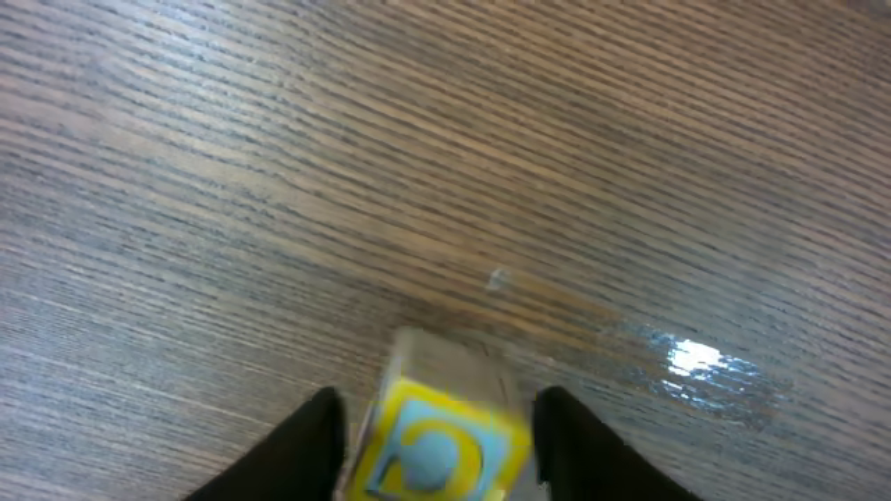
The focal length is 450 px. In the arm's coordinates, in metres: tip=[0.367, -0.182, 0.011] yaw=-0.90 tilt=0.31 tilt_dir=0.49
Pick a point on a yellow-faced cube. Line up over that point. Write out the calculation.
Yellow-faced cube: pixel (439, 448)
Going straight down, the gripper lands at: (443, 411)
Offset right in the image ≈ 0.000 m
Offset up in the image ≈ -0.004 m
Image right, in the arm's axes = (cos(yaw), sin(yaw)) = (cos(-0.90), sin(-0.90)) = (0.622, -0.783)
Image up, in the arm's axes = (-sin(yaw), cos(yaw)) = (0.783, 0.622)
Move = offset right · image right + offset up · image up = 0.000 · (0.622, -0.783) + (-0.004) · (0.783, 0.622) = (-0.003, -0.002) m
Target = tip + move = (0.367, -0.182) + (-0.003, -0.002) = (0.364, -0.184) m
Distance to move = √((-0.003)² + (-0.002)²) = 0.004 m
Lined up before moving (within 0.02 m)? 0.004 < 0.02, so yes
